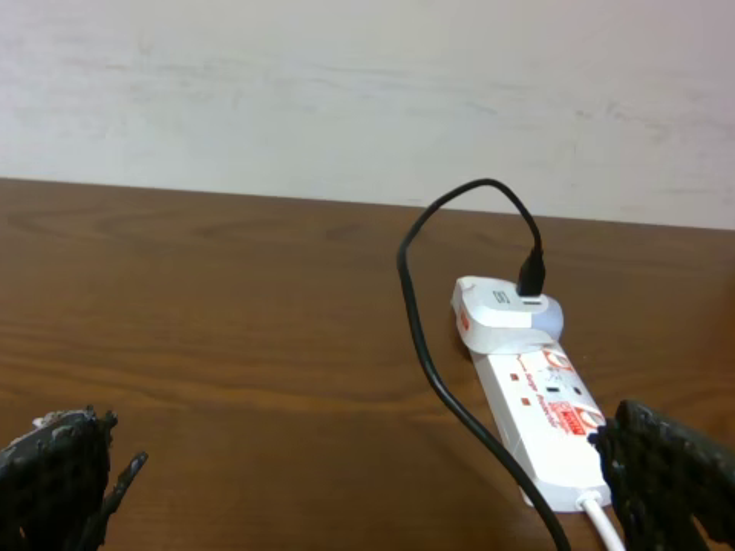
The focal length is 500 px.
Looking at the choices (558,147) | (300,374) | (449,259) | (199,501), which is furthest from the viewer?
(558,147)

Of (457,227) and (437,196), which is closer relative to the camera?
(457,227)

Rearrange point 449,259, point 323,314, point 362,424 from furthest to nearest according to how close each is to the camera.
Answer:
point 449,259 > point 323,314 > point 362,424

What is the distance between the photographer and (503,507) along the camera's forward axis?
272mm

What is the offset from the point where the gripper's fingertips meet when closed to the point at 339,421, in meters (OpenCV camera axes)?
(-0.014, 0.058, 0.219)

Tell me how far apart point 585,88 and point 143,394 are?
555 millimetres

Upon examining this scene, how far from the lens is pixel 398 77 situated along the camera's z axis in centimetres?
55.6

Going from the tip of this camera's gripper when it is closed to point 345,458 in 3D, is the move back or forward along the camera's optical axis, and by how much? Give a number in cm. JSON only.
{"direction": "forward", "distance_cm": 19.5}

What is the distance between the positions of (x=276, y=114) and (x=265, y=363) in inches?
13.02

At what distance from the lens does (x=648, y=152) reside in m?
0.619

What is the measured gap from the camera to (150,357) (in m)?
0.348

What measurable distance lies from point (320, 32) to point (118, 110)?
248mm

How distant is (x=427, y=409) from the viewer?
12.95 inches

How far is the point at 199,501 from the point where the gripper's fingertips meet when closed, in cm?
20.3

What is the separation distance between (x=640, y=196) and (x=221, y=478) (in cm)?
61.1

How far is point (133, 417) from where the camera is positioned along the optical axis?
30.2cm

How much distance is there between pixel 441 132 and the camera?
59.1 cm

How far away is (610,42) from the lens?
0.551 metres

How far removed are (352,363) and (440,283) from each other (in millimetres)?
138

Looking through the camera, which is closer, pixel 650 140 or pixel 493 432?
pixel 493 432

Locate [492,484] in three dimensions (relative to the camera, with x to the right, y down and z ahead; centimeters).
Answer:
(7.0, 11.8, 28.4)

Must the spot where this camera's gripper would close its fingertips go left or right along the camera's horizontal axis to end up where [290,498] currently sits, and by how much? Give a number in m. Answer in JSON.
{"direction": "left", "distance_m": 0.037}

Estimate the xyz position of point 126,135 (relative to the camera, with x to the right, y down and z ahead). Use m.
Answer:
(-0.284, -0.165, 0.570)

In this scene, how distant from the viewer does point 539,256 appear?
36.4 centimetres

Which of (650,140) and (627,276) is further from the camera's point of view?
(650,140)

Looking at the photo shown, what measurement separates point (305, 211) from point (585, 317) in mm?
317

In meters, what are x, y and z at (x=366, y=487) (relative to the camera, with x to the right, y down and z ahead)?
(-0.001, 0.118, 0.276)
